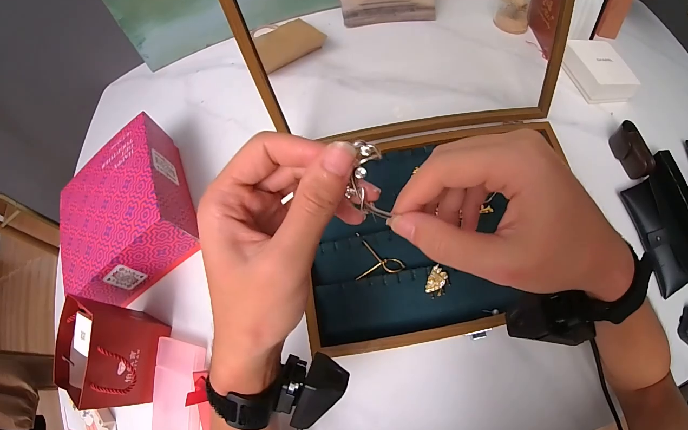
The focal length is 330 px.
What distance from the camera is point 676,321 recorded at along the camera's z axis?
0.889 feet

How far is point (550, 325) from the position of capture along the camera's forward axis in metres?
0.17

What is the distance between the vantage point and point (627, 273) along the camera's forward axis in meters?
0.13

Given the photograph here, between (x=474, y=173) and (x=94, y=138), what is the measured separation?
85.7 cm

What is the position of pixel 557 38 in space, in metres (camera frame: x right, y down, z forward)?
(0.237, -0.218, 0.290)

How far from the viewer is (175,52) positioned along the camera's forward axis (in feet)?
2.07

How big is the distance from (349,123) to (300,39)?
0.21m

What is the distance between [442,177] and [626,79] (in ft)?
1.66

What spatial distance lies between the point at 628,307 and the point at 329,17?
2.236ft

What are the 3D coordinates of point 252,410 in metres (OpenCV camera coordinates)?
(-0.064, 0.126, 0.187)

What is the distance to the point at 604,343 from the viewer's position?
210mm

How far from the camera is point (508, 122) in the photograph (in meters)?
0.40

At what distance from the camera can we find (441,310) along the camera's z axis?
0.34 m

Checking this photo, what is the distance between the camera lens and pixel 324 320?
35.8 centimetres

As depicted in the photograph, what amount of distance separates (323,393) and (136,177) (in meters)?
0.36

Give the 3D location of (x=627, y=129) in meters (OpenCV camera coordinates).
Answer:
(0.403, -0.144, 0.345)

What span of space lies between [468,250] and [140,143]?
453 mm

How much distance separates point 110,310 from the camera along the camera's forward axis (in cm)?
41.4
